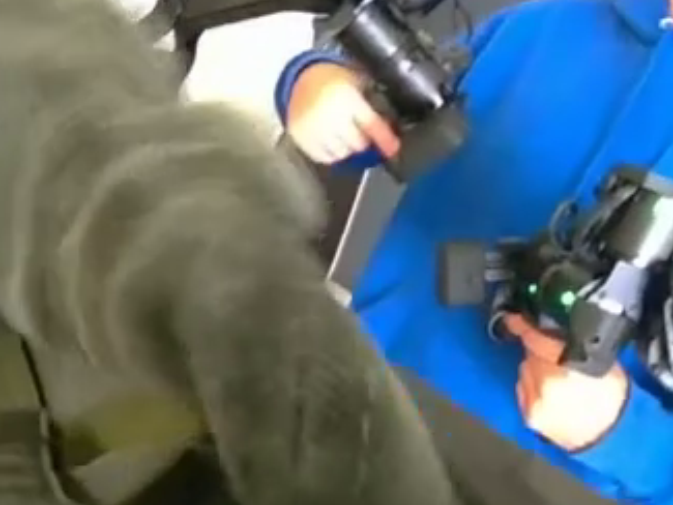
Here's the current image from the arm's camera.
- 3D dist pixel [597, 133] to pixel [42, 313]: 67.6 centimetres
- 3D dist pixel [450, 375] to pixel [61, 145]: 66.1 centimetres
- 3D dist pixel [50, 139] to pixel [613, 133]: 67.2 centimetres
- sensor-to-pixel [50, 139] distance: 11.1 centimetres
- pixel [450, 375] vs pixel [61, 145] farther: pixel [450, 375]
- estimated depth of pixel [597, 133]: 69.7 centimetres
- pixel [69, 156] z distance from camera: 10.9 centimetres
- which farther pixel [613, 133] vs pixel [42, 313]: pixel [613, 133]
